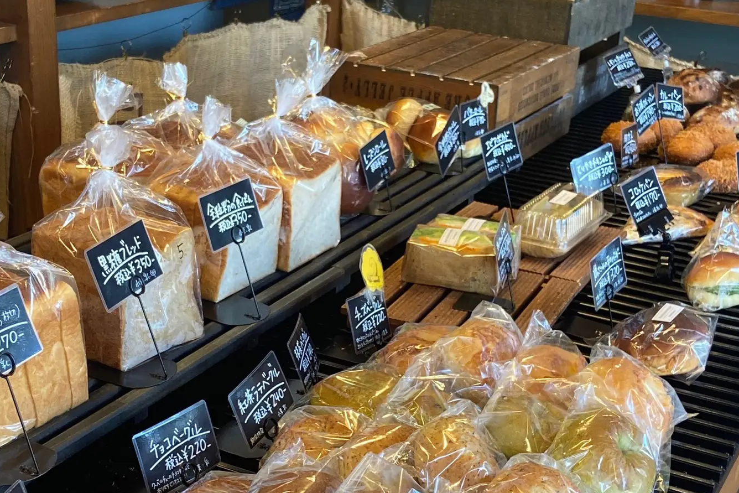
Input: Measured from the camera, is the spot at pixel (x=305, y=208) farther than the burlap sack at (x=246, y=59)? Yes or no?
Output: No
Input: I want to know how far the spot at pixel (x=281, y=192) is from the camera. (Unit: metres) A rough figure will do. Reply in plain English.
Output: Estimated at 1.5 m.
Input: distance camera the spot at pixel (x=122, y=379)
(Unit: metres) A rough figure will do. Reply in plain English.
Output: It's roughly 1.4 m from the lens.
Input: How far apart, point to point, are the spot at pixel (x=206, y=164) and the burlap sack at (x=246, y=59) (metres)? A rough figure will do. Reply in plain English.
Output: approx 1.2 m
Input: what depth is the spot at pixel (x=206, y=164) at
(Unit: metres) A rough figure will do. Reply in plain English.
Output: Depth: 1.5 m.
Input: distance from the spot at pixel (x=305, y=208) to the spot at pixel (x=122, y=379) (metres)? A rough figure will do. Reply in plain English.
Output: They're about 0.3 m apart.
